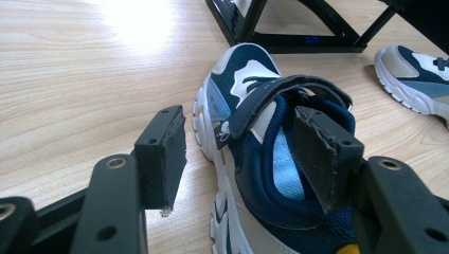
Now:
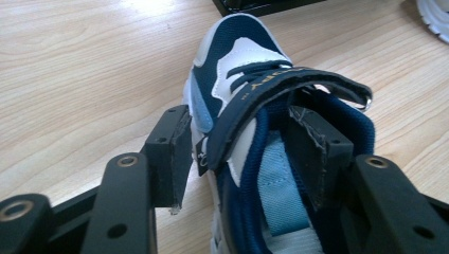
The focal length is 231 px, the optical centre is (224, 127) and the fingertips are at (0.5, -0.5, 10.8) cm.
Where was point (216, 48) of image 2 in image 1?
[233, 63]
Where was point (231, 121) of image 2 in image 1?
[256, 100]
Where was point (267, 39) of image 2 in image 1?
[271, 65]
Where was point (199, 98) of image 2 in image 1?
[218, 95]
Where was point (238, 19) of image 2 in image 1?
[251, 47]
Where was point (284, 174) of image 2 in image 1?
[286, 157]
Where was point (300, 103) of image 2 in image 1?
[304, 105]
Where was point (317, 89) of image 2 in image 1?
[313, 95]
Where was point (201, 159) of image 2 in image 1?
[221, 136]
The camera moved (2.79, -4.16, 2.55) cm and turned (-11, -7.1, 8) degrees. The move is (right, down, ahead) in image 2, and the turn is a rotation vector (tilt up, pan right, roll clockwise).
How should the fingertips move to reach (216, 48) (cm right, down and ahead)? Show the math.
In image 1: (233, 63)
Lens distortion: small
With the camera's turn undone = (233, 63) rotated by (11, 7.1, -8) degrees = (251, 8)
Disparity in y = 8 - 48 = -40 px
Pixels from centre = 8 - 127 = -119 px
Depth = (focal length * move down - pixels from centre * move ahead) / disparity = (231 * (-4.16) - (-119) * 2.55) / (-40) = (-960.96 - (-303.45)) / (-40) = -657.51 / (-40) = 16.4 cm
Right of the camera = (x - centre x) * depth / focal length = (216 - 224) * 16.4 / 231 = -0.6 cm
Down from the camera = (y - centre y) * depth / focal length = (48 - 127) * 16.4 / 231 = -5.6 cm
Offset = (right, down, depth) - fingertips = (-0.6, -5.6, 16.4) - (0.5, -0.5, 10.8) = (-1.1, -5.1, 5.6) cm
Would closing now pinch that exact spot? no
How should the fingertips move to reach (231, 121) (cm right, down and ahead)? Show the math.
In image 1: (256, 100)
Lens distortion: small
With the camera's turn undone = (256, 100) rotated by (11, 7.1, -8) degrees = (280, 46)
Disparity in y = 46 - 121 = -75 px
Pixels from centre = 46 - 127 = -81 px
Depth = (focal length * move down - pixels from centre * move ahead) / disparity = (231 * (-4.16) - (-81) * 2.55) / (-75) = (-960.96 - (-206.55)) / (-75) = -754.41 / (-75) = 10.1 cm
Right of the camera = (x - centre x) * depth / focal length = (231 - 224) * 10.1 / 231 = 0.3 cm
Down from the camera = (y - centre y) * depth / focal length = (121 - 127) * 10.1 / 231 = -0.3 cm
Offset = (right, down, depth) - fingertips = (0.3, -0.3, 10.1) - (0.5, -0.5, 10.8) = (-0.2, 0.2, -0.7) cm
Would closing now pinch that exact spot? yes
